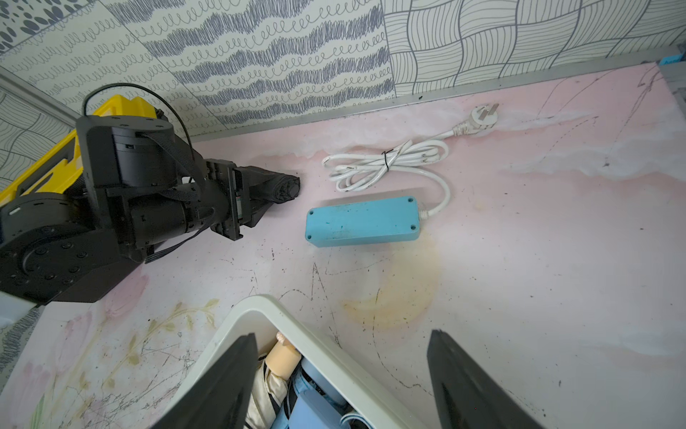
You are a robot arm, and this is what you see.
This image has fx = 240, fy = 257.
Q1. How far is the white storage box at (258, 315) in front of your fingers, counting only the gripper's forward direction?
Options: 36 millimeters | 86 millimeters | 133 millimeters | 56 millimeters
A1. 86 millimeters

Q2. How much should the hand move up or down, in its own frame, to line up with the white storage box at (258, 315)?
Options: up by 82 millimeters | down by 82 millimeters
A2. down by 82 millimeters

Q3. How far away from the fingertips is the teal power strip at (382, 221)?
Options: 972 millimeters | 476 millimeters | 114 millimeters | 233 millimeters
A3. 233 millimeters

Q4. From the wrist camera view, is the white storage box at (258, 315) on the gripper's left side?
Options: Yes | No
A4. Yes

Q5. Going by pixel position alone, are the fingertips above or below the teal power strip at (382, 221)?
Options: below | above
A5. below

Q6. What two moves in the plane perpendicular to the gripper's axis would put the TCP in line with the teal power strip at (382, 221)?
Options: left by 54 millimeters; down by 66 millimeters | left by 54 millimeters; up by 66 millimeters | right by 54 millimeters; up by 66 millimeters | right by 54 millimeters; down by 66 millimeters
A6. right by 54 millimeters; down by 66 millimeters

